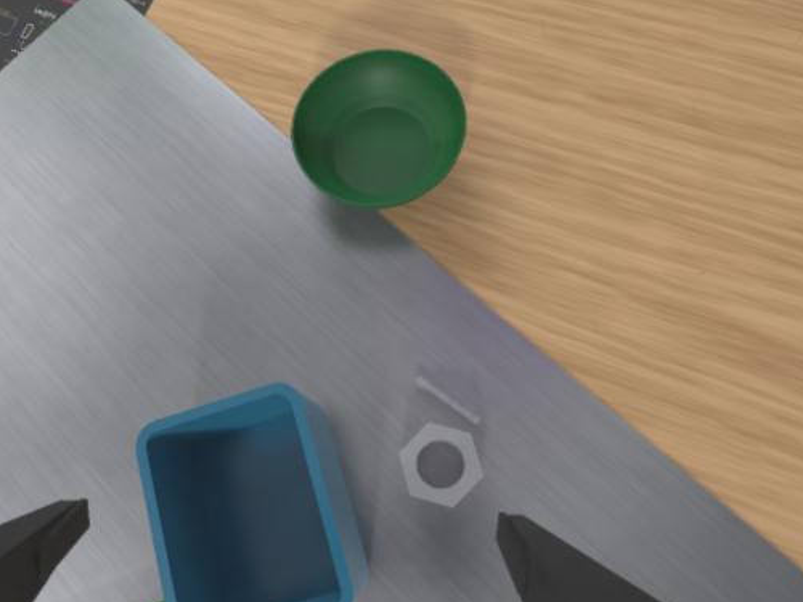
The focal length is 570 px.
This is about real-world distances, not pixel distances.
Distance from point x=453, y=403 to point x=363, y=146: 13.9 cm
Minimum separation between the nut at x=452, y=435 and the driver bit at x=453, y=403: 0.5 cm
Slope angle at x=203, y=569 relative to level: 90°
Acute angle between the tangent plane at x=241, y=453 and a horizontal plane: 0°
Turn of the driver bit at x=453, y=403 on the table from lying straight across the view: 37°
